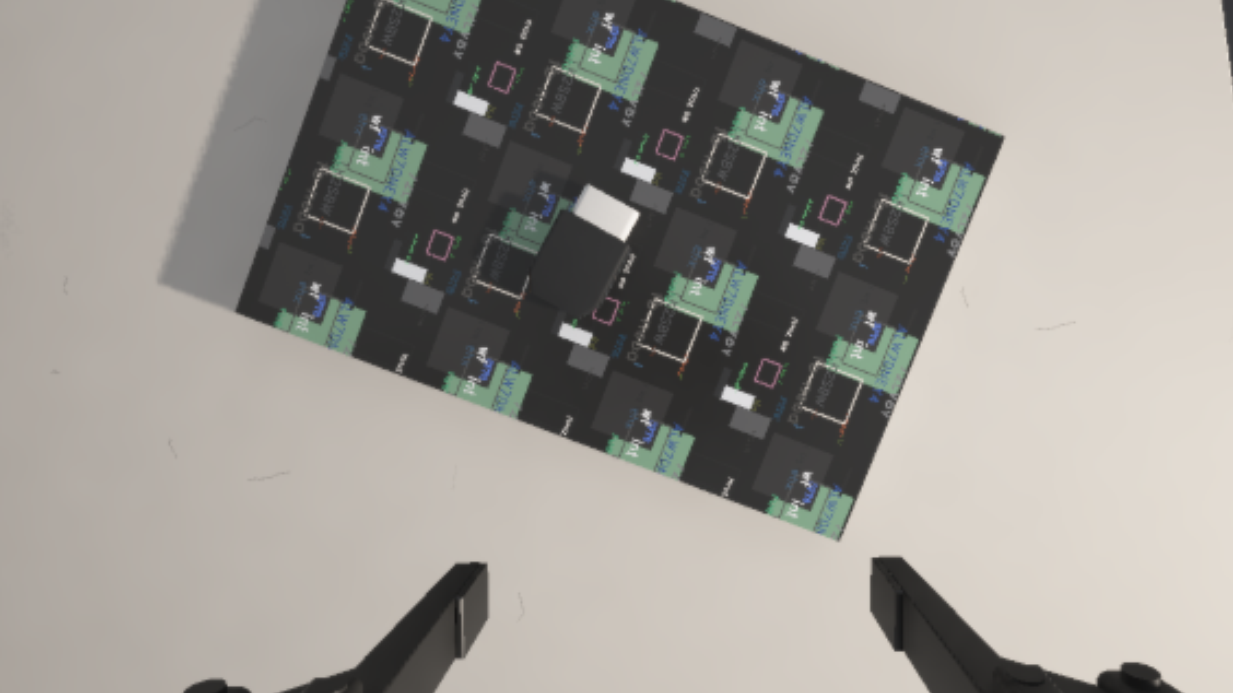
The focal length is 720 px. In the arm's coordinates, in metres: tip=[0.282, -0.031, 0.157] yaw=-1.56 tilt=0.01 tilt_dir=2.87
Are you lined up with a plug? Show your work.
Plug: at (582, 252)
Where the gripper would land: (681, 458)
Offset right in the picture ≈ -0.031 m
Offset up in the picture ≈ 0.070 m
Picture right, in the arm's axes = (cos(yaw), sin(yaw)) = (cos(-1.56), sin(-1.56)) = (0.011, -1.000)
Picture up, in the arm's axes = (-sin(yaw), cos(yaw)) = (1.000, 0.011)
Move = offset right × picture right + offset up × picture up = -0.031 × (0.011, -1.000) + 0.070 × (1.000, 0.011) = (0.070, 0.032) m
Target = tip + move = (0.282, -0.031) + (0.070, 0.032) = (0.352, 0.001) m
Length of the move = √(0.070² + 0.032²) = 0.077 m
Lined up (within 0.02 m)? 0.077 ≥ 0.02, so no
